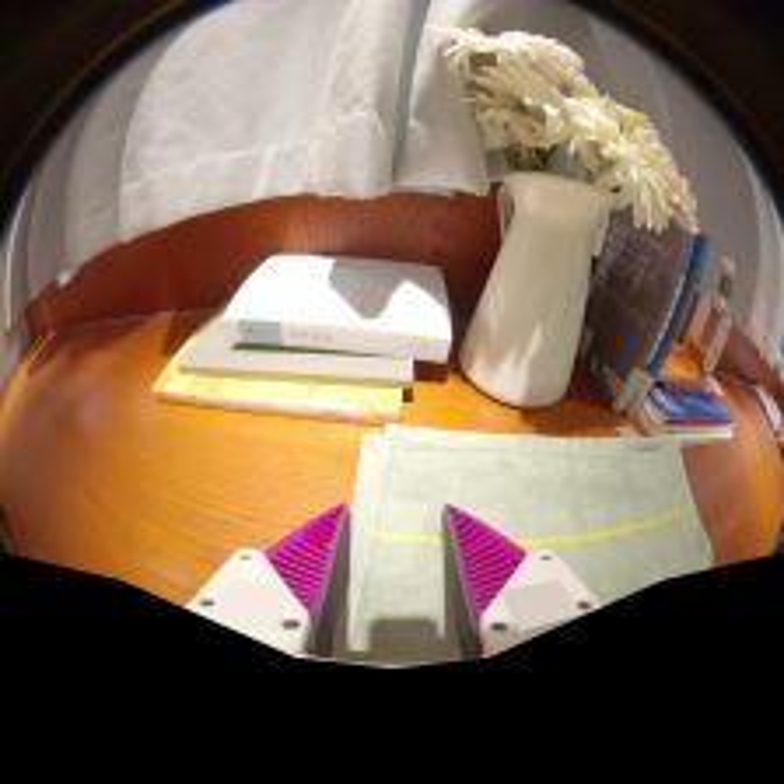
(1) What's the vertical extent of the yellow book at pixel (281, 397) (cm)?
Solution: About 1.8 centimetres.
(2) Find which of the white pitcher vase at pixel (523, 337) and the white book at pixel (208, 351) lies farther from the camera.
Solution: The white book.
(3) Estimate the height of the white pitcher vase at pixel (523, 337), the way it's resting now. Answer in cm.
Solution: About 20.9 centimetres.
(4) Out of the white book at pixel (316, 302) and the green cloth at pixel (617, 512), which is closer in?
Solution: The green cloth.
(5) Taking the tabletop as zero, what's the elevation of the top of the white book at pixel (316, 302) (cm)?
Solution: About 8.3 centimetres.
